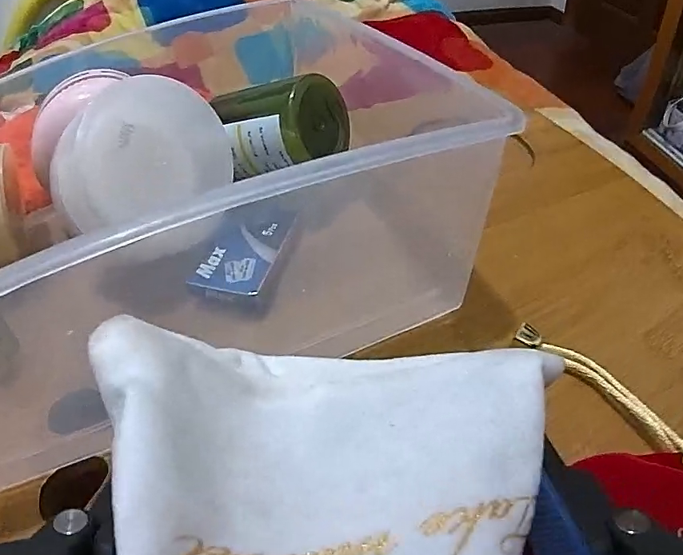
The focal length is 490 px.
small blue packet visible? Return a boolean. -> True
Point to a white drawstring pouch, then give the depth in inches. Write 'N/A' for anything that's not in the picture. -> x=321, y=513, 3 in
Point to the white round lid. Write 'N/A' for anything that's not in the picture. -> x=137, y=162
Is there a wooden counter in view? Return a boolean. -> True
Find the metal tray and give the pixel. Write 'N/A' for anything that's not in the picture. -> N/A
